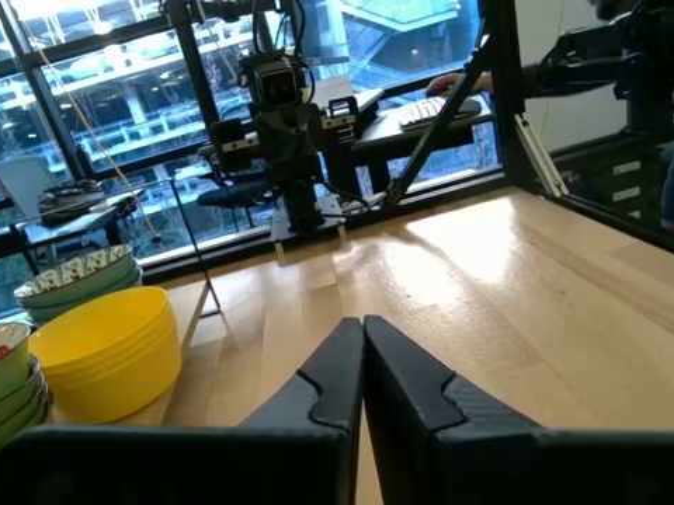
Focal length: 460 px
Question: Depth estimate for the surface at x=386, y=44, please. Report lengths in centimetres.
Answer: 310.2cm

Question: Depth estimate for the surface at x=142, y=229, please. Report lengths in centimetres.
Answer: 292.3cm

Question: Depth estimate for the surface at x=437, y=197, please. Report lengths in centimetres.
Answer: 77.0cm

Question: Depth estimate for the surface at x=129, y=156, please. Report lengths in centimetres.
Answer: 303.3cm

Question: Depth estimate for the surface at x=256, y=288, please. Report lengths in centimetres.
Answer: 63.6cm

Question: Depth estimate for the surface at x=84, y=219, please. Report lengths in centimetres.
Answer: 207.0cm

